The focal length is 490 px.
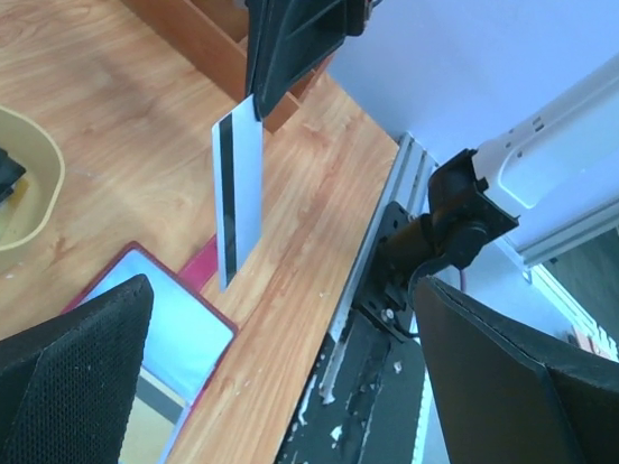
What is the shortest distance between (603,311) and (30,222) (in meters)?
4.011

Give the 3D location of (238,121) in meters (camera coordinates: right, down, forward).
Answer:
(-0.031, -0.047, 0.205)

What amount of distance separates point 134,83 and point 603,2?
0.594m

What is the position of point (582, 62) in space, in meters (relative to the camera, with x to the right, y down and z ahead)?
(0.375, -0.234, 0.676)

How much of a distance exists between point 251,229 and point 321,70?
394 millimetres

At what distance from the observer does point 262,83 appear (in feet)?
0.714

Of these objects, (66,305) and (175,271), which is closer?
(66,305)

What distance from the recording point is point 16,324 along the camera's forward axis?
0.270 m

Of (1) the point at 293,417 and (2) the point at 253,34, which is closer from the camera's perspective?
(2) the point at 253,34

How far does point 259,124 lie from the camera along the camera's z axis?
0.762 feet

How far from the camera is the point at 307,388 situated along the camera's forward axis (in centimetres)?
39.1

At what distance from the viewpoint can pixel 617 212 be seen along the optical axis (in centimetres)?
74.8

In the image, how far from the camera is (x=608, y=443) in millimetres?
63

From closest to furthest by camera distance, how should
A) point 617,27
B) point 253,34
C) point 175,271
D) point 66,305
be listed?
point 253,34, point 66,305, point 175,271, point 617,27

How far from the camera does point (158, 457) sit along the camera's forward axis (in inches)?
10.45

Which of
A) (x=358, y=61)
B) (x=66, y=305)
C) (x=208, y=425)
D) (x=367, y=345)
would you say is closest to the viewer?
(x=66, y=305)

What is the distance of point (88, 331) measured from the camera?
10.0 centimetres

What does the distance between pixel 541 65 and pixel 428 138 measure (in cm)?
19.0

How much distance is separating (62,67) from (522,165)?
39.7 cm

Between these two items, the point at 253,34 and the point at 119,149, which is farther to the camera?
the point at 119,149

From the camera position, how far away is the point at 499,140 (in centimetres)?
45.3

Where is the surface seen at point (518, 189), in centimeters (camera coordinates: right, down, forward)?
(18.3, -3.7, 43.4)

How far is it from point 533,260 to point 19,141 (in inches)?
31.13
